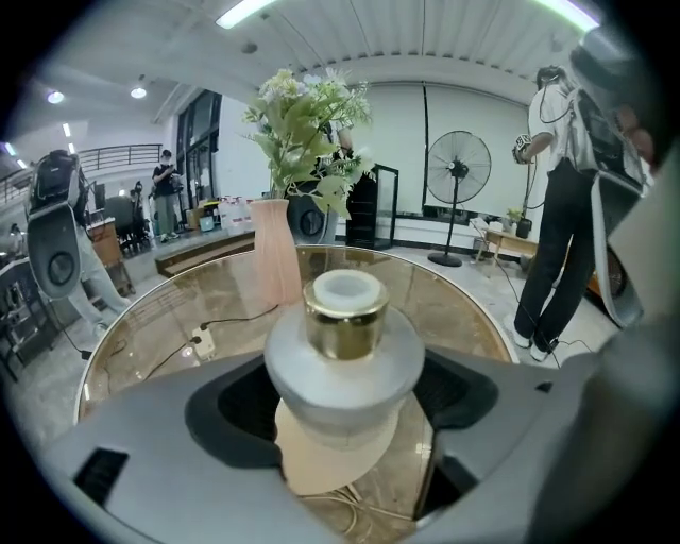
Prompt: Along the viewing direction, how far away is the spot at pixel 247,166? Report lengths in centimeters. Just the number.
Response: 253.2

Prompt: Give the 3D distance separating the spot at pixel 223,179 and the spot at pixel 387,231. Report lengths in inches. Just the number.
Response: 143.5

